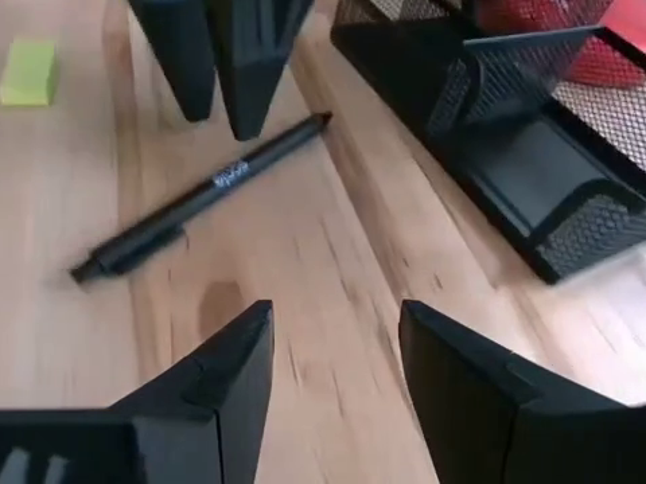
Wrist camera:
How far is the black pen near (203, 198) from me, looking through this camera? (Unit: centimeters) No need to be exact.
18 cm.
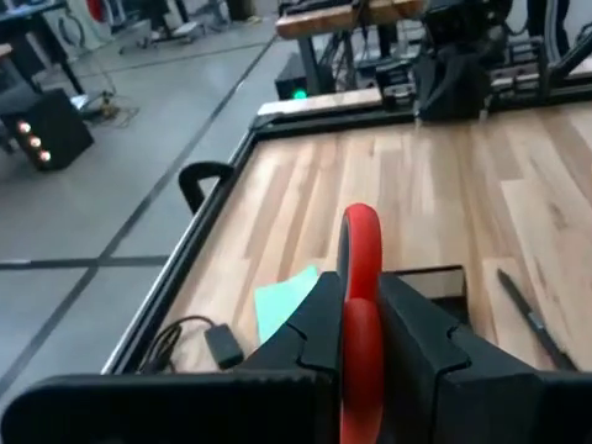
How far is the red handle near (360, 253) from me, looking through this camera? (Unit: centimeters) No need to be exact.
10 cm.
